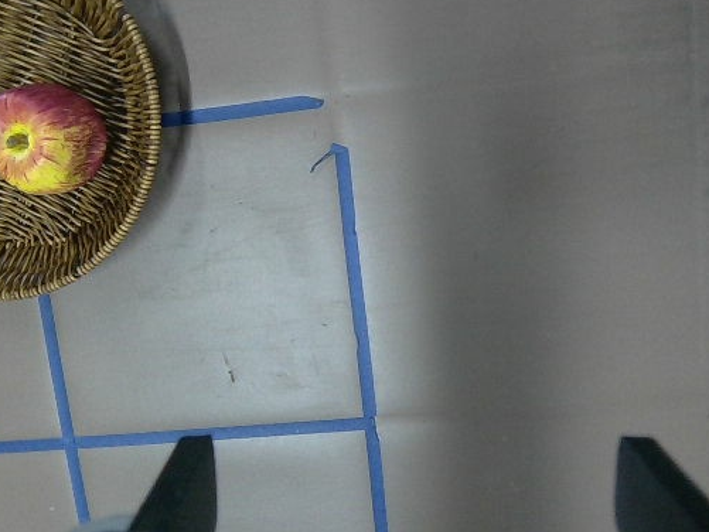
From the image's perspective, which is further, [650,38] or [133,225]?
[133,225]

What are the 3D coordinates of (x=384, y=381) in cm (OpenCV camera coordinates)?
(2.2, 8.5, 49.2)

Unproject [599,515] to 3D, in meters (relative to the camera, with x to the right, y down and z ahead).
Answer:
(0.183, 0.186, 0.501)

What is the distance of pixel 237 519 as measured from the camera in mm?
526

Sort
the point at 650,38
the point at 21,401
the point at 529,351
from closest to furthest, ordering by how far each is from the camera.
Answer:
the point at 650,38 → the point at 529,351 → the point at 21,401

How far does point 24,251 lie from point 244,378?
0.184m

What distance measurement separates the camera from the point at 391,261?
0.472 meters

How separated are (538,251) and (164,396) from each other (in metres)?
0.298

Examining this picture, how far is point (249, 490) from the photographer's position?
0.520 m

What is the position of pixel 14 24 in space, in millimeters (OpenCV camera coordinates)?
(-237, -168, 454)

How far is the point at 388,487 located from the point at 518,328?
0.157m

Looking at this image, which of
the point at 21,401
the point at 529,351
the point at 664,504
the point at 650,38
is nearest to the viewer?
the point at 664,504

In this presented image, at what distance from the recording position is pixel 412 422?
1.629 feet

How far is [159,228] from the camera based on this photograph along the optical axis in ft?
1.580

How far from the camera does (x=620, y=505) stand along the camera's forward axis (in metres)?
0.136

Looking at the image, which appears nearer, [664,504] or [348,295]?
[664,504]

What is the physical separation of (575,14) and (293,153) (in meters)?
0.209

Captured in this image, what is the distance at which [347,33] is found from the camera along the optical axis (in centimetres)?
44.1

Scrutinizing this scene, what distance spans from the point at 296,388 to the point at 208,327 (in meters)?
0.080

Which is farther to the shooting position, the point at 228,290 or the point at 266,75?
the point at 228,290

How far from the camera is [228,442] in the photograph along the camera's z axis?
0.513m

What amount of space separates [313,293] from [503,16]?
231 mm

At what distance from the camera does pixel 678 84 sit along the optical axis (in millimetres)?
430
